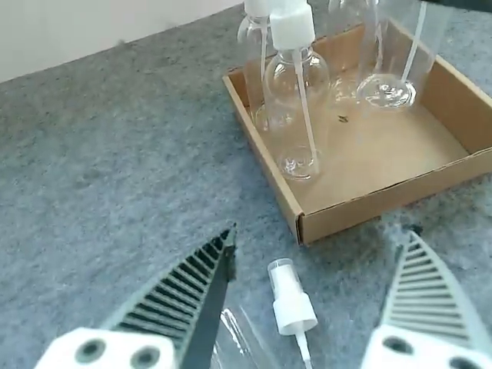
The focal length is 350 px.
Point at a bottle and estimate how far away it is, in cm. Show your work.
Position in the image: (296, 82)
Endpoints: (264, 89), (329, 89)
Span in the image = 329 - 264 = 65 px
Actual span ≈ 4.0 cm
Depth = focal length * actual span / span in the image = 350 * 4.0 / 65 = 21.5 cm
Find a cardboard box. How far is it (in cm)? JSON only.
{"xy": [416, 153], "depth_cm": 25.6}
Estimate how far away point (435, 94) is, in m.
0.265
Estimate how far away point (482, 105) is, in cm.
22.6
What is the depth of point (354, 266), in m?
0.219
